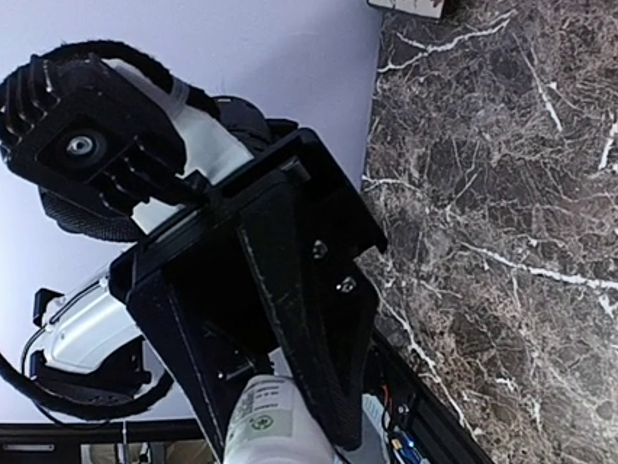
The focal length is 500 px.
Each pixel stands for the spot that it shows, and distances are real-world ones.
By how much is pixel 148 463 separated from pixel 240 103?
0.97m

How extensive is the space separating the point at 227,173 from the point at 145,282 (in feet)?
0.17

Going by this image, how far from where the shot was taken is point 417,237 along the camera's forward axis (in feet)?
1.98

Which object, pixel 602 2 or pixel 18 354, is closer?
pixel 602 2

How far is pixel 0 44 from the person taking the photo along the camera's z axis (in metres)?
0.57

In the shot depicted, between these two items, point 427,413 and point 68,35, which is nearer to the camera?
point 427,413

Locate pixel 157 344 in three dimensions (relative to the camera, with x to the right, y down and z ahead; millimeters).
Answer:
(-50, 37, 155)

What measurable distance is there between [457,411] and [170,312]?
440mm

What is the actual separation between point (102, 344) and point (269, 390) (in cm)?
29.3

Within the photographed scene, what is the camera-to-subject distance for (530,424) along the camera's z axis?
0.40 metres

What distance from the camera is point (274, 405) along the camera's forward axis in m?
0.12

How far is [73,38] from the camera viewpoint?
1.965 ft

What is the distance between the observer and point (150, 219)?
0.19 meters

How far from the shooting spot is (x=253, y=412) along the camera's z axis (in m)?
0.12

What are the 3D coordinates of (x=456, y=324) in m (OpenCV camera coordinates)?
(0.161, 0.099, 0.520)

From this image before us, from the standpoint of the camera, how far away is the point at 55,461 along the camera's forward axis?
2.747ft

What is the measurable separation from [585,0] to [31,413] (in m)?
0.97

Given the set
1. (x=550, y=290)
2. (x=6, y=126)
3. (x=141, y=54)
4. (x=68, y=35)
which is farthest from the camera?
(x=68, y=35)

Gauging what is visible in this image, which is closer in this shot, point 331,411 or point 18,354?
point 331,411

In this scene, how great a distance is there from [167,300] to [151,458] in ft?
3.19

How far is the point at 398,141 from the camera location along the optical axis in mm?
646

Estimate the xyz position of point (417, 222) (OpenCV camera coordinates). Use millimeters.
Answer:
(133, -12, 604)

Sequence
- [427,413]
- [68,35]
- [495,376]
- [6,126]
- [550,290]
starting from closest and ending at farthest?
[6,126], [550,290], [495,376], [427,413], [68,35]
